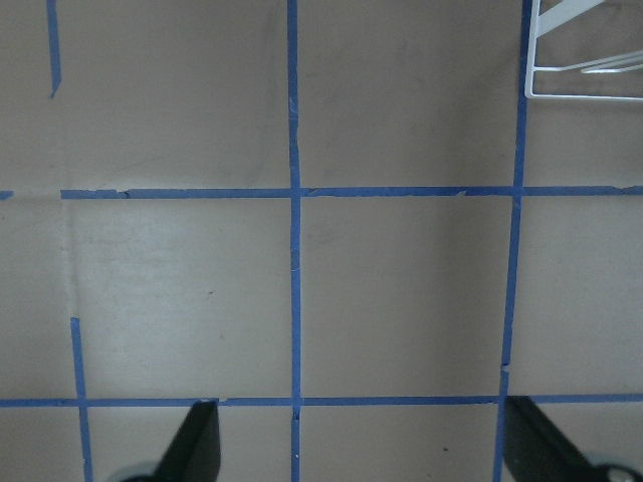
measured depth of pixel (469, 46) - 47 cm
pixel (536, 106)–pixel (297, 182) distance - 26 cm
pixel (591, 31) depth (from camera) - 47 cm
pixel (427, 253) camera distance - 51 cm
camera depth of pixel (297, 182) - 50 cm
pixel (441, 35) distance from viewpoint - 47 cm
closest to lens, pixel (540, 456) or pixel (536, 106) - Pixel (540, 456)
